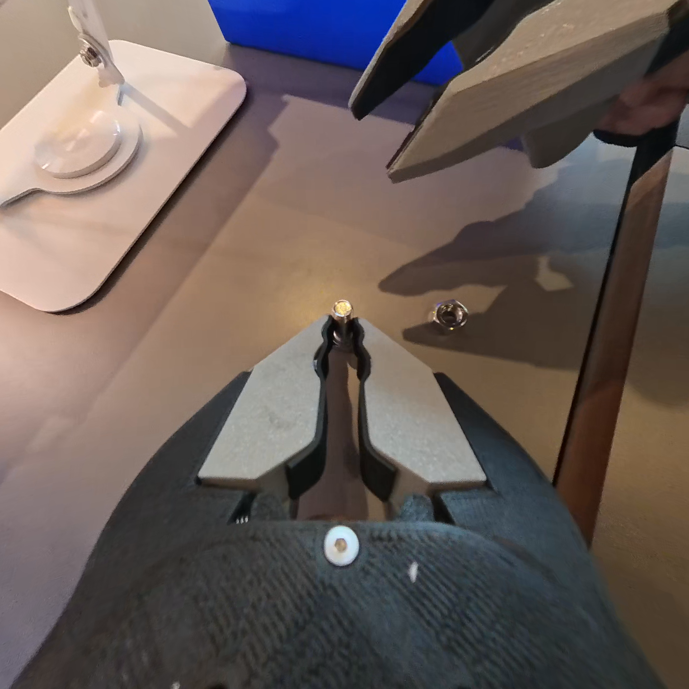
The photo places pixel (190, 252) at a depth of 187 millimeters.
Depth comparison of pixel (205, 64) and pixel (658, 590): the farther is pixel (205, 64).
Between pixel (46, 103) and pixel (512, 312), the one that comes first in depth is pixel (512, 312).
Depth comparison of pixel (573, 129) and pixel (163, 453): the farther is pixel (573, 129).
The estimated distance from pixel (573, 129) to pixel (658, 590) is 184 millimeters.
distance from pixel (512, 312) to pixel (205, 64) is roughly 303 millimeters
